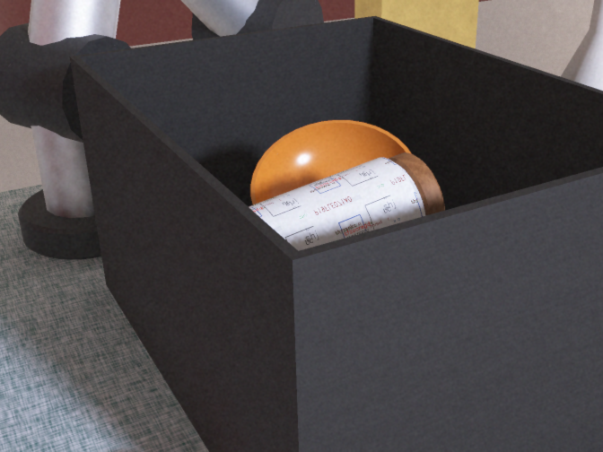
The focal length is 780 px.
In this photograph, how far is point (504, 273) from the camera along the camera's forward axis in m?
0.405

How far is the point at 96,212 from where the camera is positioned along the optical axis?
709 mm

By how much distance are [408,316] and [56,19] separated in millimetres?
506

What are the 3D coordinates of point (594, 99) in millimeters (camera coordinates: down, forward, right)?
(-89, 542, 206)

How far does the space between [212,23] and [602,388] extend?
1.865 ft

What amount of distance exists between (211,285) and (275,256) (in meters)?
0.107

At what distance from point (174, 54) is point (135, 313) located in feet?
0.745

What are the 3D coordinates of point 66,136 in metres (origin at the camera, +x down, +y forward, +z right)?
(-0.086, 0.756, -0.225)

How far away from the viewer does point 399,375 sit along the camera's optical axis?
397 mm

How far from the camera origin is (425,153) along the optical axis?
0.741 m

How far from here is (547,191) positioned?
0.396 meters

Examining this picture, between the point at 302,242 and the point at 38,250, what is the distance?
433mm

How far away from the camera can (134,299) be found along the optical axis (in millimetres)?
650

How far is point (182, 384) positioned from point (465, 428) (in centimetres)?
21.9

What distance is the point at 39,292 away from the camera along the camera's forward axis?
0.742 metres

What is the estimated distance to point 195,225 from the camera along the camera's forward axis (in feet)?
1.473

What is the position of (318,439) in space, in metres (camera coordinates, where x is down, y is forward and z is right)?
(0.106, 0.387, 0.009)

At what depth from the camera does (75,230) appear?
78.1cm
